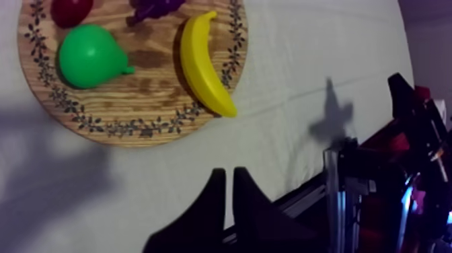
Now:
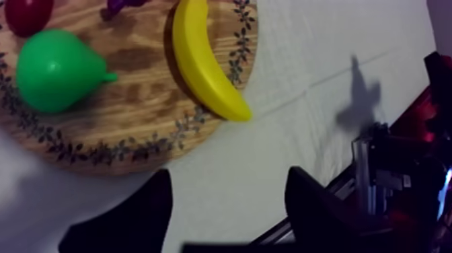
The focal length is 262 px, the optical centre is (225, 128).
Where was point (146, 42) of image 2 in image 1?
[159, 47]
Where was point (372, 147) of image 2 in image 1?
[342, 156]
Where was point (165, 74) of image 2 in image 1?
[172, 74]
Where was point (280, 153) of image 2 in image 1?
[258, 150]
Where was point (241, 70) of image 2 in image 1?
[230, 78]
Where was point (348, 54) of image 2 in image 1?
[323, 76]
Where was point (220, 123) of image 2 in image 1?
[211, 117]
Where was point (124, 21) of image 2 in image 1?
[143, 29]
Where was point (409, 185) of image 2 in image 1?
[374, 190]
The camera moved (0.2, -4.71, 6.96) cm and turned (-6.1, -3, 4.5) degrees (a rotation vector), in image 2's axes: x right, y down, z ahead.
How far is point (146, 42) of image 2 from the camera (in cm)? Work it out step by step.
Same point in image 1: (159, 47)
Lens distortion: too large to triangulate
Depth: about 25.7 cm
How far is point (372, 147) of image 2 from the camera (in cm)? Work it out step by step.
Same point in image 1: (342, 156)
Lens distortion: too large to triangulate
Depth: about 40.8 cm
